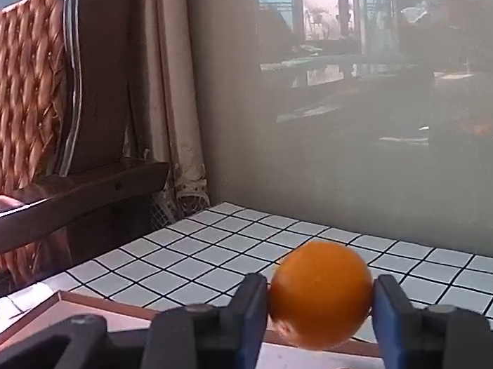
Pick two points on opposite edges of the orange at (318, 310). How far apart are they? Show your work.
Actual size ≈ 3.0 cm
Opposite edges: (317, 350), (322, 240)
Size in the image = sqrt((322 - 317)^2 + (350 - 240)^2) = 110 px
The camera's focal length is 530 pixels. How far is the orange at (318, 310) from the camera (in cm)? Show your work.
Distance from the camera = focal length * actual size / size in the image = 530 * 3.0 / 110 = 14.5 cm
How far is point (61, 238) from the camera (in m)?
0.647
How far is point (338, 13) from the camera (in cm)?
62.4
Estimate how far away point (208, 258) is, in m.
0.581
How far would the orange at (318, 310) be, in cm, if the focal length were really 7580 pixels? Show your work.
Distance from the camera = focal length * actual size / size in the image = 7580 * 3.0 / 110 = 206.7 cm
